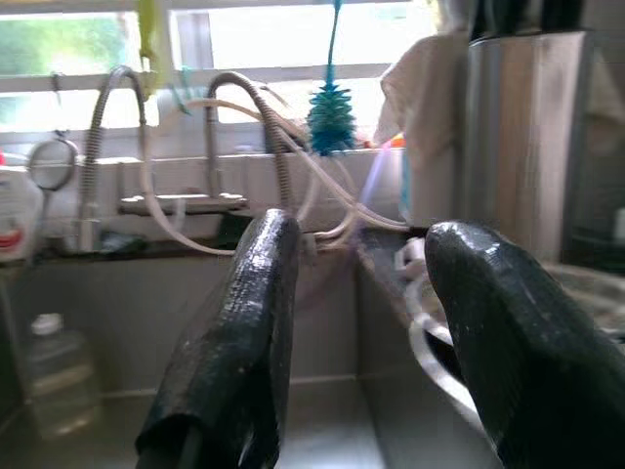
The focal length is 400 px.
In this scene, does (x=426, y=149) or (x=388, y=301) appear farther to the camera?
(x=426, y=149)

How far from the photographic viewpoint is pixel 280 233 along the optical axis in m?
0.082

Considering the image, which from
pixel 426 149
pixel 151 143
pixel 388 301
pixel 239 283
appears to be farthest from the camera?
pixel 151 143

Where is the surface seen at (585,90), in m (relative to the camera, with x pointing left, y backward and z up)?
(-0.255, -0.372, 0.129)

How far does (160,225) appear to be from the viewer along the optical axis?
1.744ft

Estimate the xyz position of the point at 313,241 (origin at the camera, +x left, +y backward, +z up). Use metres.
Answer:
(0.002, -0.458, -0.016)

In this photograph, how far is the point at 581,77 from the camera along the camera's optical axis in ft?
1.209

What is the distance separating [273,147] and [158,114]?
0.207m

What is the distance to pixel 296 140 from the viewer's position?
52.8 cm

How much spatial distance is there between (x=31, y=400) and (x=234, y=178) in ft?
1.292

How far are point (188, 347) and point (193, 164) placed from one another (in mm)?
558

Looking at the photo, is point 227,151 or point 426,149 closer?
point 426,149

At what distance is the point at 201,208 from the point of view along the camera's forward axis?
0.556m

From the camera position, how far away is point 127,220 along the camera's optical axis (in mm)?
585

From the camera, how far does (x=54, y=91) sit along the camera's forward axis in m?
0.570

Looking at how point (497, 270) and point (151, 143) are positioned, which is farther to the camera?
point (151, 143)

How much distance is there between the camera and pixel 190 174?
583 mm

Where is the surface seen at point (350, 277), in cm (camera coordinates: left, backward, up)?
(-5.0, -56.9, -7.1)

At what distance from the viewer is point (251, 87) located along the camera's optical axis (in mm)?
468

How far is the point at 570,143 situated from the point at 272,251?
406 millimetres

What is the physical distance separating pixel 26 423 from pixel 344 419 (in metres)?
0.438

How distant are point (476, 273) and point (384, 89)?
0.471 meters

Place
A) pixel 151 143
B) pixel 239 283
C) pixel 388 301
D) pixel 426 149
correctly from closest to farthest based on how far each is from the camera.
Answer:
pixel 239 283, pixel 388 301, pixel 426 149, pixel 151 143
